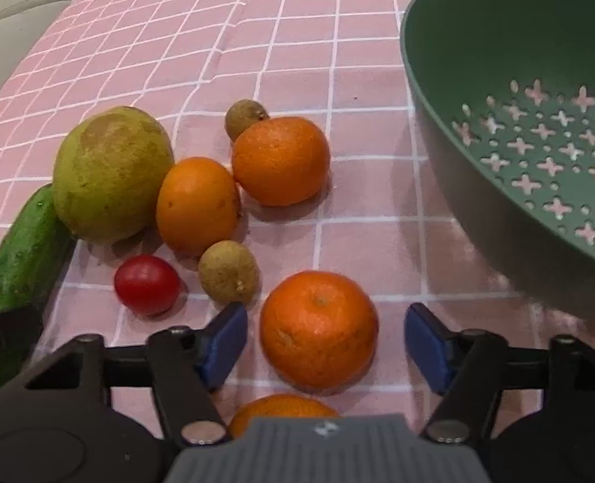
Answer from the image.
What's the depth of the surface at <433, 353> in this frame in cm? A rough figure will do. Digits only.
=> 10
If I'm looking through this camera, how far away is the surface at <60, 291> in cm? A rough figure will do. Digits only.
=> 20
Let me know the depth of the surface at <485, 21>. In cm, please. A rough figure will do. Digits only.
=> 18
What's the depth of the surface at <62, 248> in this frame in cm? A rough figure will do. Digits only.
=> 21
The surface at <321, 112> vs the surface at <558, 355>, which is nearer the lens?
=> surface at <558, 355>
